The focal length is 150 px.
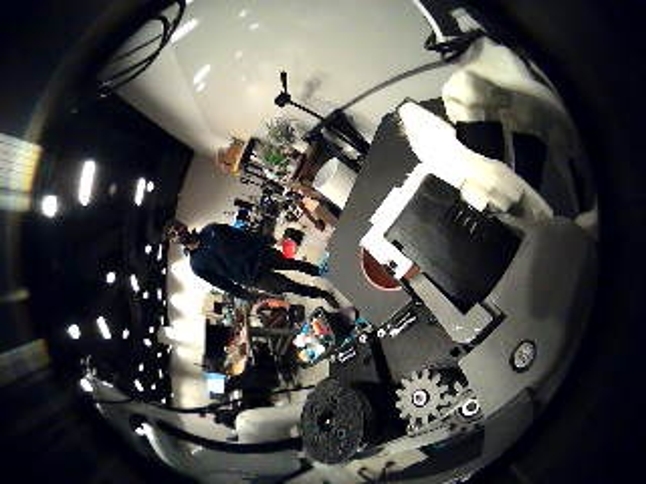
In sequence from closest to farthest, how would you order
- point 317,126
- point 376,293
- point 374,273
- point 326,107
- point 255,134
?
point 374,273, point 376,293, point 326,107, point 317,126, point 255,134

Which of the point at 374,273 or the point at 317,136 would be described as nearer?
the point at 374,273

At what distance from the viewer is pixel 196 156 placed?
4058 mm

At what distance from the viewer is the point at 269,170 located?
4.762 feet

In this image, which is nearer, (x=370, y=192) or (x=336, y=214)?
(x=370, y=192)

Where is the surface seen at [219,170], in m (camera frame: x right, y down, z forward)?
(-3.571, -2.416, 4.548)

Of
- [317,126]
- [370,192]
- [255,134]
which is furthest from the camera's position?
[255,134]

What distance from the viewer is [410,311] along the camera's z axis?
324 mm

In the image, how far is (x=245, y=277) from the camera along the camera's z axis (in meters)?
1.186

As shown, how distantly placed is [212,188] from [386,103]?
5.880 metres

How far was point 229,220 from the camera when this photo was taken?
5.164 meters

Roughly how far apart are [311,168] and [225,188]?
16.337 ft

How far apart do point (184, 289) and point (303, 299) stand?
5.474 m

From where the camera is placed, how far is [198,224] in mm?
4731

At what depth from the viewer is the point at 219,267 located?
1.019m

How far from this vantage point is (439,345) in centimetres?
23.7

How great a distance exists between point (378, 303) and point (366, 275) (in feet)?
0.399

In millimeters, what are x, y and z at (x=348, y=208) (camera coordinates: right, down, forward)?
(122, -133, 668)

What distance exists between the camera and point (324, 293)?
66.91 inches

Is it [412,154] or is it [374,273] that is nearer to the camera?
[374,273]

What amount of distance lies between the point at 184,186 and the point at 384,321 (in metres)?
6.602

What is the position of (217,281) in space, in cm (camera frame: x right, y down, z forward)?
(-78.2, 32.2, 101.1)

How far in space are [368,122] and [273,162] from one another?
789mm
